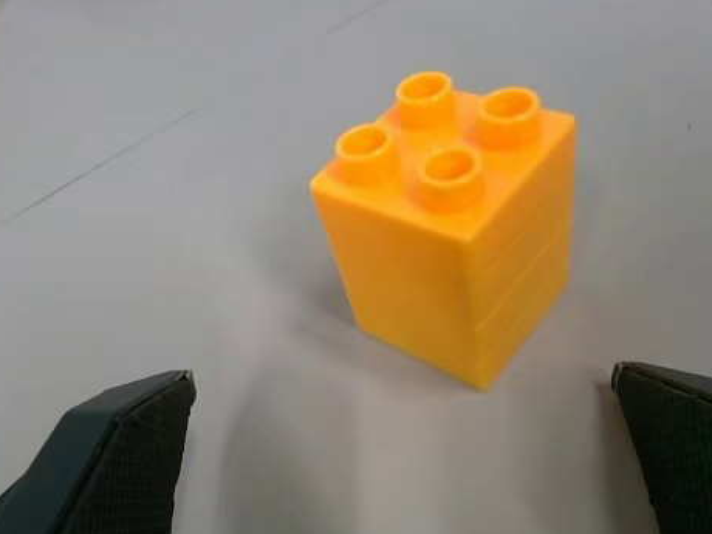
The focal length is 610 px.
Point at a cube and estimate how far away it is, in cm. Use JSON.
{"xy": [452, 226], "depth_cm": 8.2}
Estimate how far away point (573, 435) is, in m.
0.099
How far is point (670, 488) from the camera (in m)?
0.079
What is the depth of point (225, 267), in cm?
14.0
